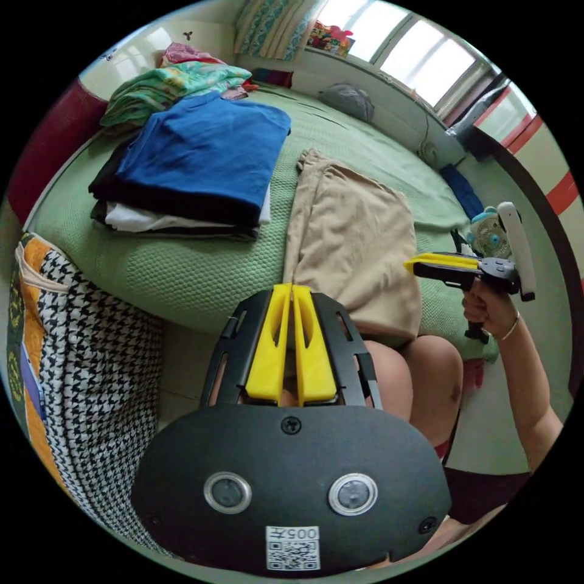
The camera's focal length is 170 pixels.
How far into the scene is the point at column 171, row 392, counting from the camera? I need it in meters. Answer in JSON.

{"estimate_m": 0.492}

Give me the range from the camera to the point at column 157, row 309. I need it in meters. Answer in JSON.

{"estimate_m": 0.210}

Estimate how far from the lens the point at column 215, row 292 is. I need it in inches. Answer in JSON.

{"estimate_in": 8.6}

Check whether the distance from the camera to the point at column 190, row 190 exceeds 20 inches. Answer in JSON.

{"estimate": false}

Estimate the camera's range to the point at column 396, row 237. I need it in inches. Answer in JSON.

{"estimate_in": 13.0}

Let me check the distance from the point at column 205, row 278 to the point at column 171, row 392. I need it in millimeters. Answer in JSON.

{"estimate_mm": 604}

